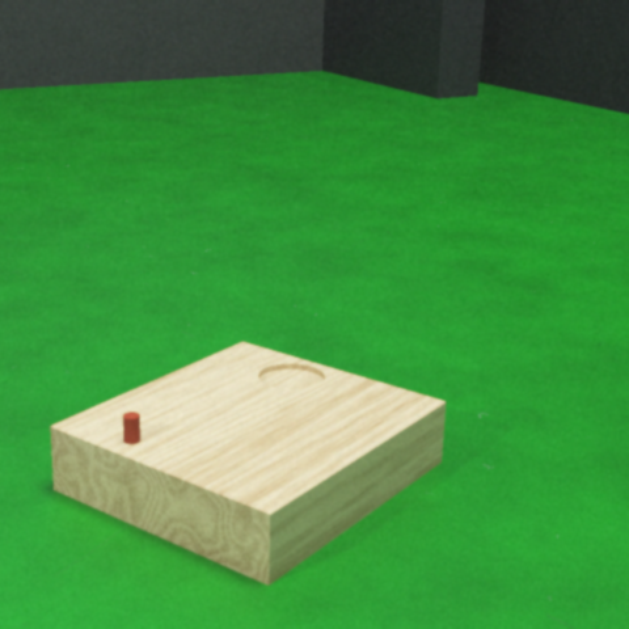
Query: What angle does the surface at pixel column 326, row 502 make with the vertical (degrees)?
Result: 0 deg
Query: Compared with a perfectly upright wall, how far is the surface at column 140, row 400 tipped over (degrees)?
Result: 90 deg
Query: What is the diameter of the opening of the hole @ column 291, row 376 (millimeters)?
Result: 35mm
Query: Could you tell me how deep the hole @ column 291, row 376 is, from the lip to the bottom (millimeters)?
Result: 3mm
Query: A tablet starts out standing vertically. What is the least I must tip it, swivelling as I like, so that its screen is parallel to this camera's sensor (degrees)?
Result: 20 deg
